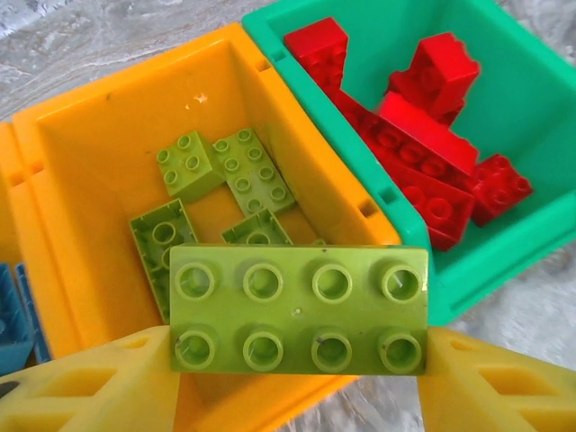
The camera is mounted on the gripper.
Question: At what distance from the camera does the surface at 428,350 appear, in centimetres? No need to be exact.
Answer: 8 cm

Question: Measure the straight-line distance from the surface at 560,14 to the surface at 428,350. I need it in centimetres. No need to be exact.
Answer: 34 cm

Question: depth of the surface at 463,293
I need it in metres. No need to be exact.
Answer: 0.17 m

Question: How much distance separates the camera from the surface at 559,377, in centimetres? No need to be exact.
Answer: 6 cm

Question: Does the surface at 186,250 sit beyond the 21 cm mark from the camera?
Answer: No

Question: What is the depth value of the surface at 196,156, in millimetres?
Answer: 208 mm

